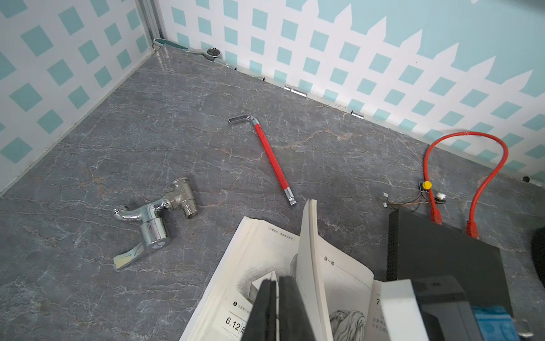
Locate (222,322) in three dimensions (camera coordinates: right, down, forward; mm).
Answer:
(-58, 165, 260)

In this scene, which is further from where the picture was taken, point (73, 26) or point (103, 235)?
point (73, 26)

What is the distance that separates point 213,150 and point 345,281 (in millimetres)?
273

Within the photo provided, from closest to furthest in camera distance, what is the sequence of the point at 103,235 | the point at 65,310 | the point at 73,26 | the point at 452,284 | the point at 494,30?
the point at 452,284, the point at 65,310, the point at 103,235, the point at 494,30, the point at 73,26

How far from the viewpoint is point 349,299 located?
0.29 m

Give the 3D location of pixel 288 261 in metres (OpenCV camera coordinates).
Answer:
(0.021, 0.117, 0.305)

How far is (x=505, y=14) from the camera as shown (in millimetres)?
305

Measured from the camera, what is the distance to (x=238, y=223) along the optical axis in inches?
12.64

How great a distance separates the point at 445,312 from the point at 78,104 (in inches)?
22.30

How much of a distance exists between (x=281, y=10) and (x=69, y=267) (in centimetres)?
47.8

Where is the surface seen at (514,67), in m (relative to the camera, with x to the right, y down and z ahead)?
(0.385, -0.154, 0.346)

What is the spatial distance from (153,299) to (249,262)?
0.12 metres

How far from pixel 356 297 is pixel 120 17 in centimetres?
61.0

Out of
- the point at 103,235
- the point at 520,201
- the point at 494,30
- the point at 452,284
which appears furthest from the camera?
the point at 520,201

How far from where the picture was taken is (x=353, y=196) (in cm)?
36.9

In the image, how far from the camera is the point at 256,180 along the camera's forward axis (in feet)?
1.18

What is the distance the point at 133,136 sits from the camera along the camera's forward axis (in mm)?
364

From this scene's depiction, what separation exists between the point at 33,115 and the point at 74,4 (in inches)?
6.92

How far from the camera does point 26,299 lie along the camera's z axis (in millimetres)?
248

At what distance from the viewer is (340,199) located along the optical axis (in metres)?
0.36

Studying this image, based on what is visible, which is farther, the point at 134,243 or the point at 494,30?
the point at 494,30

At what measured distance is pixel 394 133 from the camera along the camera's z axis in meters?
0.45
